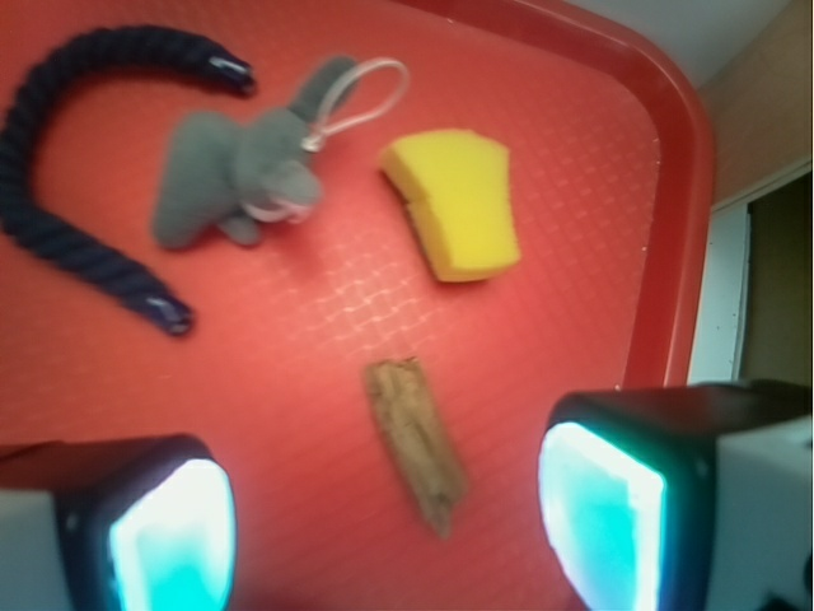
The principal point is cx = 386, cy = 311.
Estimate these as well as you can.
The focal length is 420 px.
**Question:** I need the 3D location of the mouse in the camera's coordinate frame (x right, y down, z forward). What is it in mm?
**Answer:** (-45, -44, 130)

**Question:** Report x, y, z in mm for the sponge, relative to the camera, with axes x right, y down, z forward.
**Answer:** (26, -37, 146)

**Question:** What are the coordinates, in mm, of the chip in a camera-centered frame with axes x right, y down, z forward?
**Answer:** (10, 43, 141)

